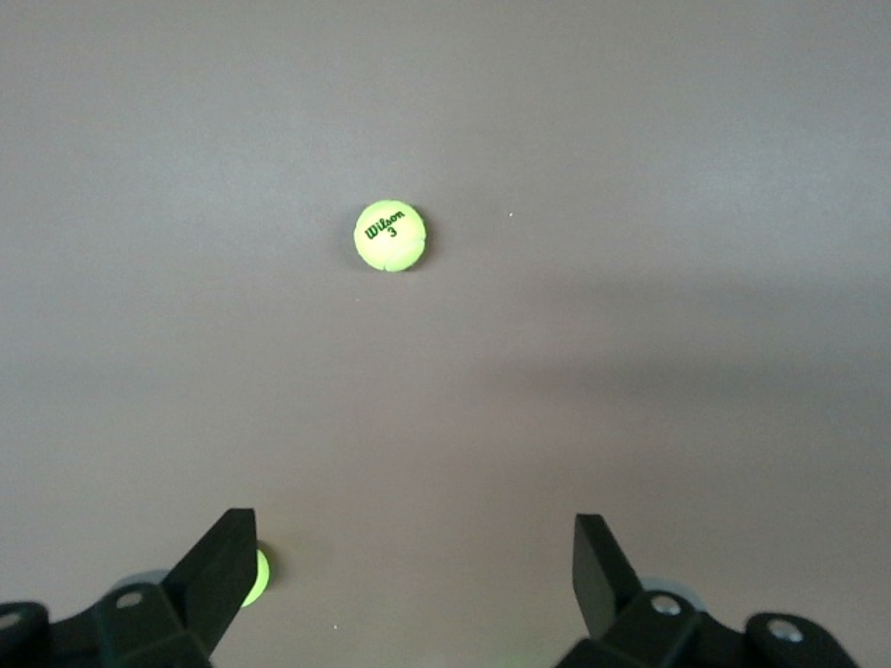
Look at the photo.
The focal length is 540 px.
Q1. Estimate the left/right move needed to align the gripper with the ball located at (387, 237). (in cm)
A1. left 4.8

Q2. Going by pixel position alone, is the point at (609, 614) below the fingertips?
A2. yes

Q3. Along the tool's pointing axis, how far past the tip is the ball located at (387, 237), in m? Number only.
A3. 0.346

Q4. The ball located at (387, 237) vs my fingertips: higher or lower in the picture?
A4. higher

